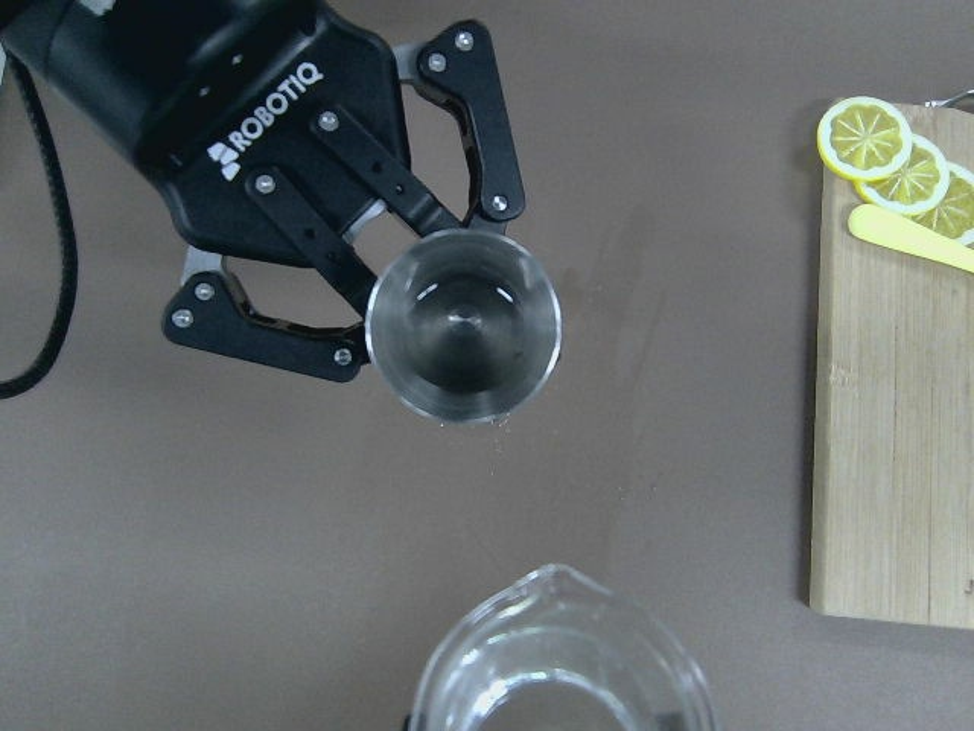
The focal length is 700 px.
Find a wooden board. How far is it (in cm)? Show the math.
Position in the image: (894, 384)
Edge pixels: (891, 619), (901, 254)
Span in pixels = sqrt((901 - 891)**2 + (619 - 254)**2) = 365 px
Physical span ~ 22.3 cm
Depth = focal length * physical span / span in pixels = 700 * 22.3 / 365 = 42.8 cm
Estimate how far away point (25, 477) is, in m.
0.448
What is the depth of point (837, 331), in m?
0.438
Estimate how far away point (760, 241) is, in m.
0.465
